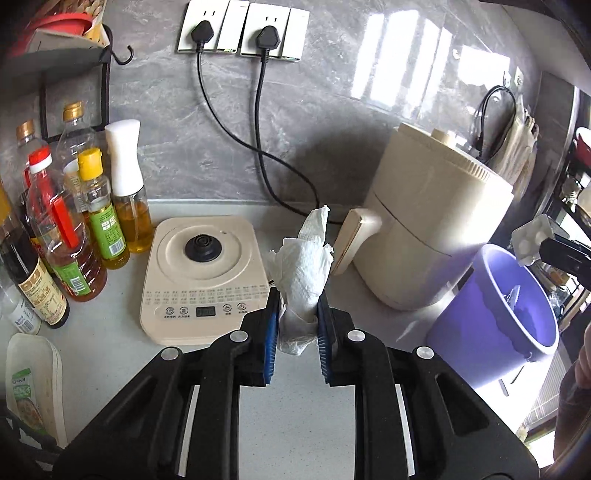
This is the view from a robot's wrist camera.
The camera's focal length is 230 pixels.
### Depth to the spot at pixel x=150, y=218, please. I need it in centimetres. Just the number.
34.5

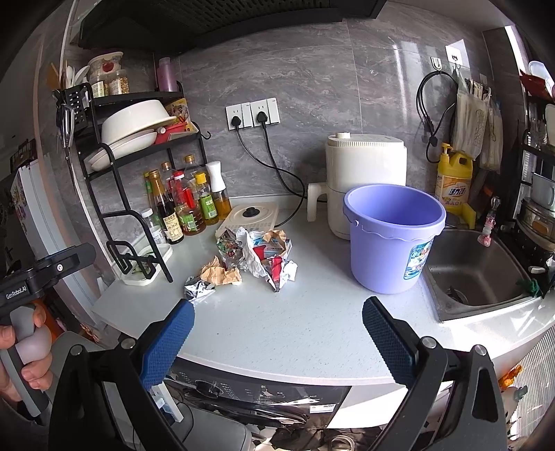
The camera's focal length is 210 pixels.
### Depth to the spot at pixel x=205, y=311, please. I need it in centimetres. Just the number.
39.8

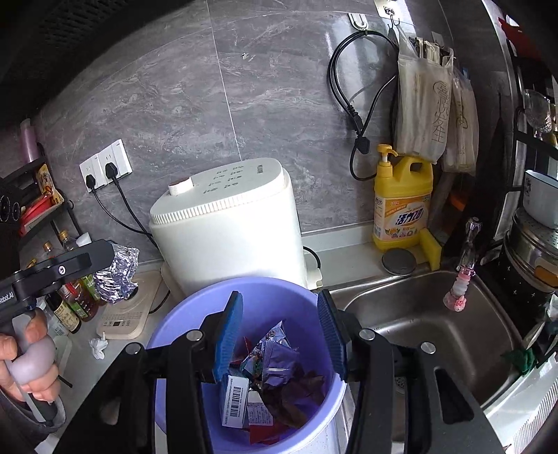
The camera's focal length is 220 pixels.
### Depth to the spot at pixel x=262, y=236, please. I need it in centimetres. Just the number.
23.9

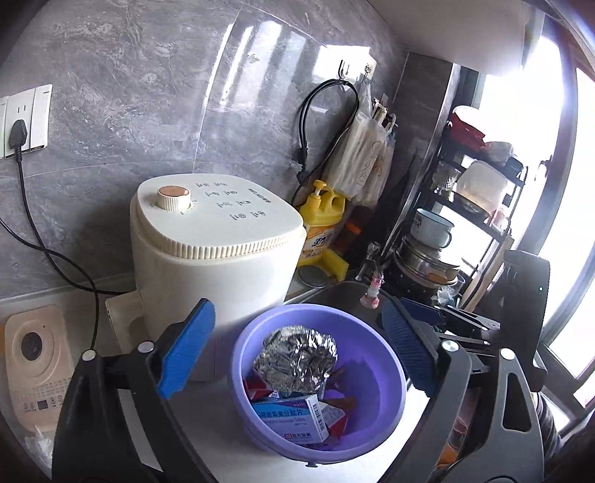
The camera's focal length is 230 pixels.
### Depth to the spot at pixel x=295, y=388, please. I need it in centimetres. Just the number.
24.2

